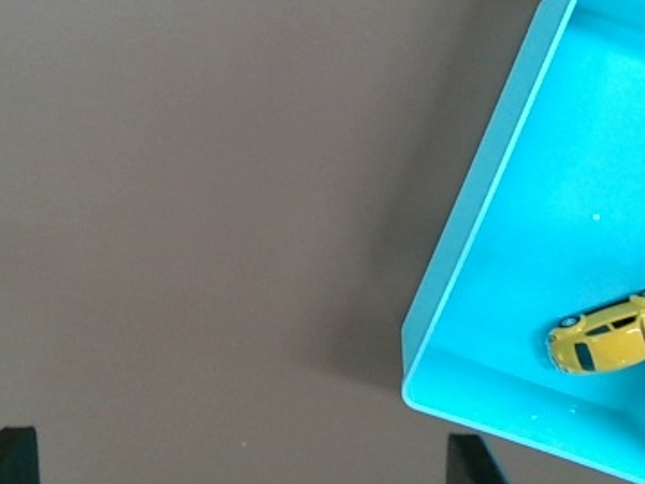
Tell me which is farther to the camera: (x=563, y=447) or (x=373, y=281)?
(x=373, y=281)

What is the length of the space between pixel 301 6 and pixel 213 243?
206 millimetres

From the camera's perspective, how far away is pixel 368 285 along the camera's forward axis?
593 millimetres

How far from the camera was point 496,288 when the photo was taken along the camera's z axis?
59.6cm

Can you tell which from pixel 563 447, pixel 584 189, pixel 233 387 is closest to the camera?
pixel 563 447

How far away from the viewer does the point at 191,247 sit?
22.92 inches

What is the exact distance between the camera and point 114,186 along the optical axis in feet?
1.858

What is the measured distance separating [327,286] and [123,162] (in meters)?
0.198

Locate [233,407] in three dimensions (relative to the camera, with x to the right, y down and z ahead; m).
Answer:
(-0.080, 0.146, 0.626)

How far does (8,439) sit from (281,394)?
0.491 meters

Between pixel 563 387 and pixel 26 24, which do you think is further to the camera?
pixel 563 387

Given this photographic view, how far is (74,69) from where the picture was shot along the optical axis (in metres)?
0.538

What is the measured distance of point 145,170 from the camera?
1.846 feet

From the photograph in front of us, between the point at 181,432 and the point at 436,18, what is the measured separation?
1.371ft

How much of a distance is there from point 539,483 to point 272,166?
0.376 meters

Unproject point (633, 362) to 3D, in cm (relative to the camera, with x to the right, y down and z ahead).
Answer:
(24.6, 9.5, 56.8)

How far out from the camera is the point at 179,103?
54.7cm

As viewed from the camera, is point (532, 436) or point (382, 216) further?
point (382, 216)

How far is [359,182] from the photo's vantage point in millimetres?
568

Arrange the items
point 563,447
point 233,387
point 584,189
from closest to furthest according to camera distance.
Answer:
point 563,447 → point 584,189 → point 233,387

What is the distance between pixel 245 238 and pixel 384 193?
12.0 cm

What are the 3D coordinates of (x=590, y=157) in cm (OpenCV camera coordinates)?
(21.4, -6.8, 56.3)

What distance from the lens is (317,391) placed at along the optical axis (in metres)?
0.622
